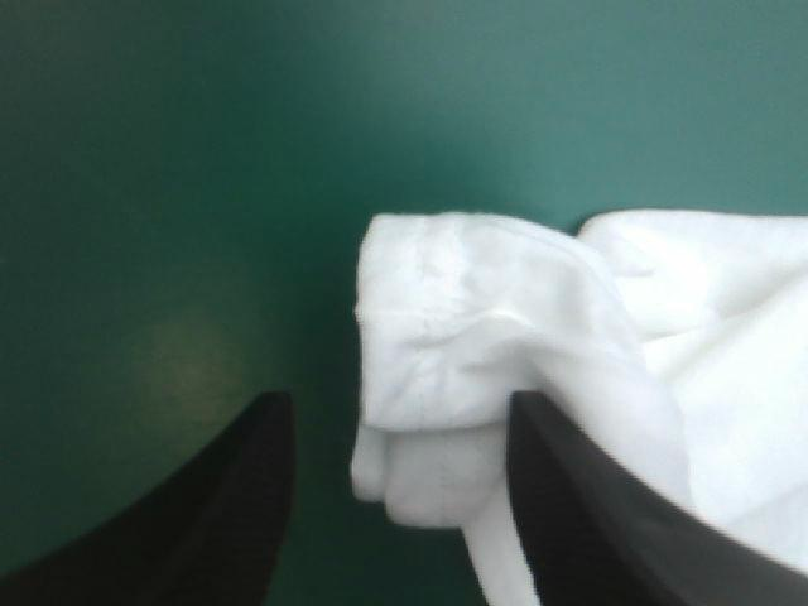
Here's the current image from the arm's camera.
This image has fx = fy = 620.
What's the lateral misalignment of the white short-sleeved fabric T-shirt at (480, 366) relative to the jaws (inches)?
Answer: right: 0.6 in
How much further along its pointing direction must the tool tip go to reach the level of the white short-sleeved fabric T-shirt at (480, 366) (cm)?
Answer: 0.8 cm
